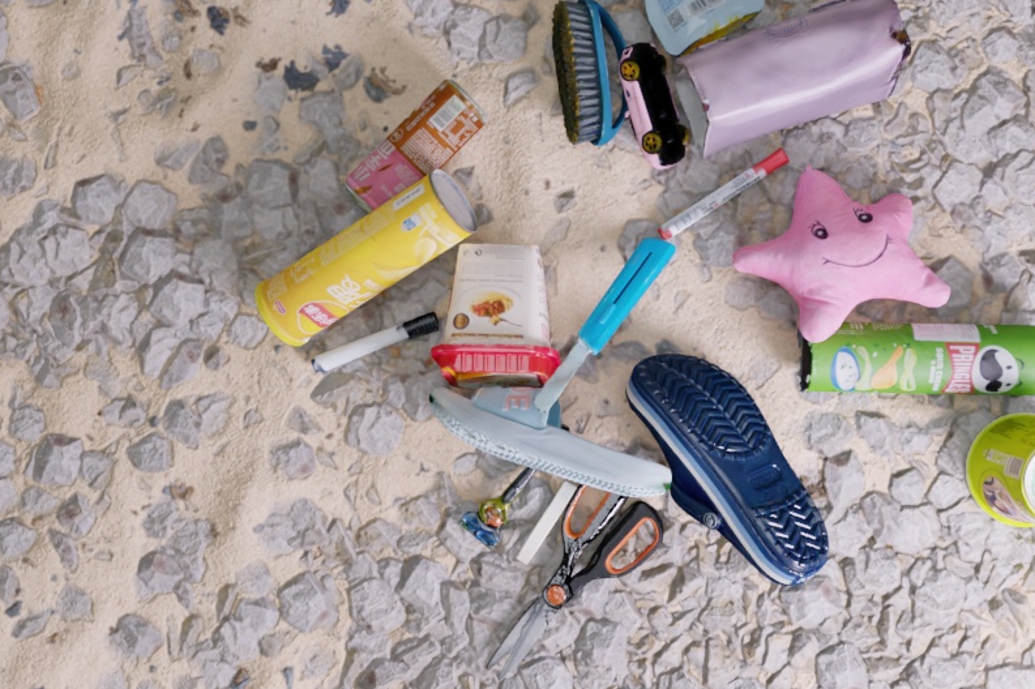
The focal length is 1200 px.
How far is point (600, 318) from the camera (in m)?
1.110
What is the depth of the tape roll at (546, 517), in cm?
113.3
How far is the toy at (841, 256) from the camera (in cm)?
113.3
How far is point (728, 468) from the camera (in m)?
1.083
